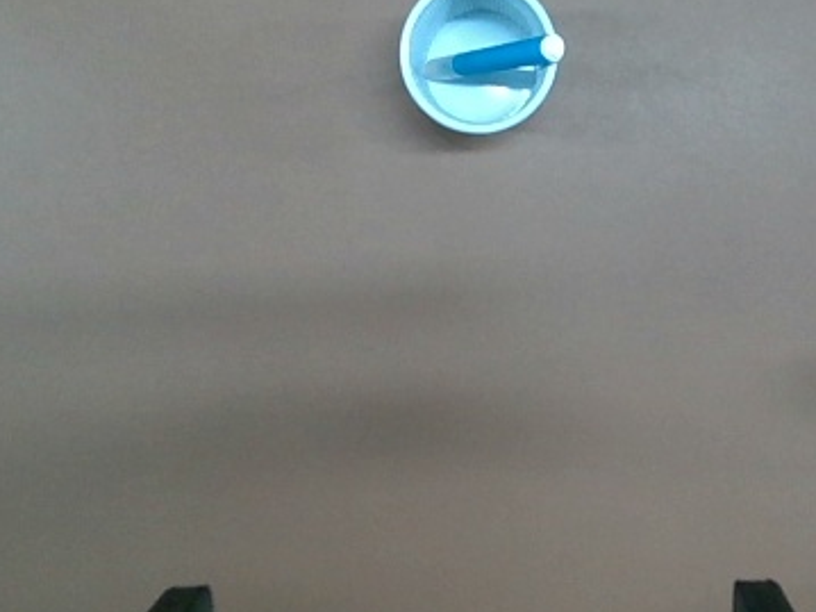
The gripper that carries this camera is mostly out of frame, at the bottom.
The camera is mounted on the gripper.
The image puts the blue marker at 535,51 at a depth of 49 cm.
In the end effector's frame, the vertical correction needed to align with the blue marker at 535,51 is 15 cm up.
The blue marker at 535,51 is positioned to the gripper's right.
